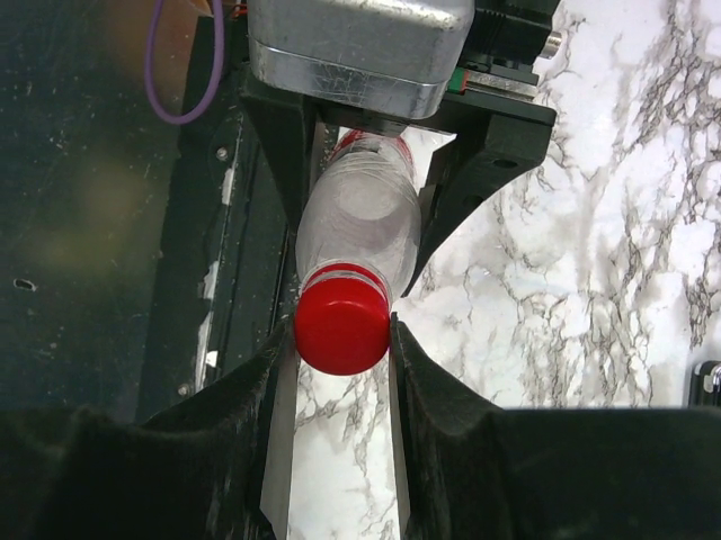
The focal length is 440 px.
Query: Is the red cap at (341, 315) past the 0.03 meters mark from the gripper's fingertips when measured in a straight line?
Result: No
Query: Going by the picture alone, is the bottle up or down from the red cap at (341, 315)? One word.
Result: Up
